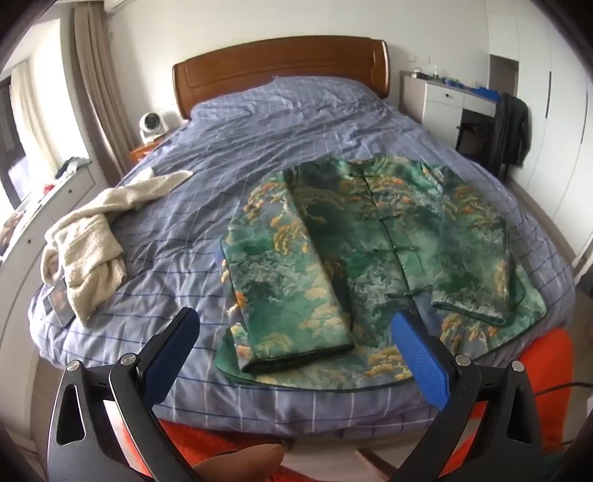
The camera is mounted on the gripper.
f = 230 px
So how far away from us is the spot at x=211, y=245 in this picture? Answer: 45 centimeters
Where along the depth axis is the spot at x=250, y=231, counting from the camera? Answer: 39 centimeters
Camera distance of the spot at x=255, y=128? Answer: 103 centimeters
Can you measure the spot at x=255, y=128 to the spot at x=443, y=318? Answer: 111 centimeters
